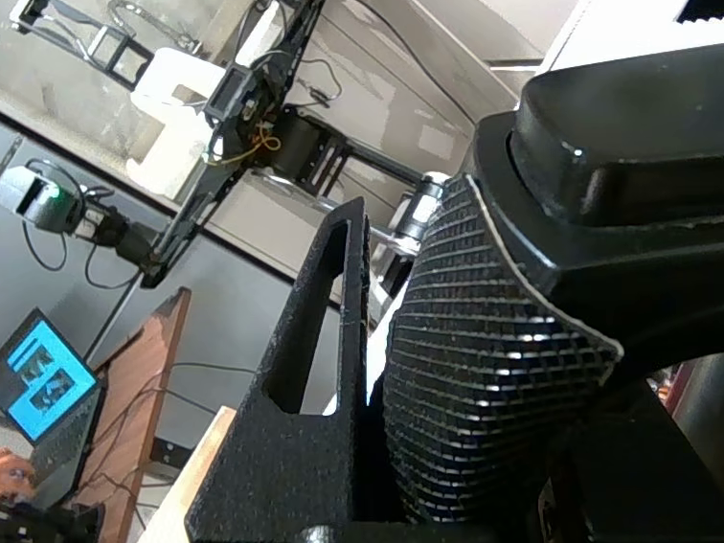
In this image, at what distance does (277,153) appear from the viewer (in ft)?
4.242

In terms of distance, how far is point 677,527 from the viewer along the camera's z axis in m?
0.069

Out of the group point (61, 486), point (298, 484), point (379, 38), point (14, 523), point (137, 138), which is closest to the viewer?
point (298, 484)

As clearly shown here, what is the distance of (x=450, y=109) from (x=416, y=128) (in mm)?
106

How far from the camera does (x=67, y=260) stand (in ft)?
4.888

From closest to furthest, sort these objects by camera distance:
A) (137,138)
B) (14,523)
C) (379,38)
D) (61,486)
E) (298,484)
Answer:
(298,484)
(14,523)
(61,486)
(379,38)
(137,138)

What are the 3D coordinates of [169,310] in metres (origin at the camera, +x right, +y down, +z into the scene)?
(-0.367, 0.075, 1.210)

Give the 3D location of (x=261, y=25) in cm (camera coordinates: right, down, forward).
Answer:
(-22.0, -54.5, 137.1)

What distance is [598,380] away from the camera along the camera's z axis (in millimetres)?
55

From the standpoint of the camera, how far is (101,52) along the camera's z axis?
1.286 m

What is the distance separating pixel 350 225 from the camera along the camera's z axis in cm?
12.3

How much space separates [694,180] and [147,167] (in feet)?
6.062

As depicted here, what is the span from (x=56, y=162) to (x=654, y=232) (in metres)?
1.592

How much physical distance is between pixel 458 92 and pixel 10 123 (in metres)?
1.051

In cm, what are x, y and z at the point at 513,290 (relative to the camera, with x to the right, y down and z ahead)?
(1.3, 0.2, 5.3)

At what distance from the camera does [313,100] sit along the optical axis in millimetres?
1432

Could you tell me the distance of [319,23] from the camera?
149.2cm

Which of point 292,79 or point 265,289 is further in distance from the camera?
point 265,289

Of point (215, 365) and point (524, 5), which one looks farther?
point (215, 365)

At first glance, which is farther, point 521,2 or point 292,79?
point 292,79

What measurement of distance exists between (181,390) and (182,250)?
438 mm

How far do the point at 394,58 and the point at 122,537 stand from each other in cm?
120.1

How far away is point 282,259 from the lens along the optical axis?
177.1 centimetres
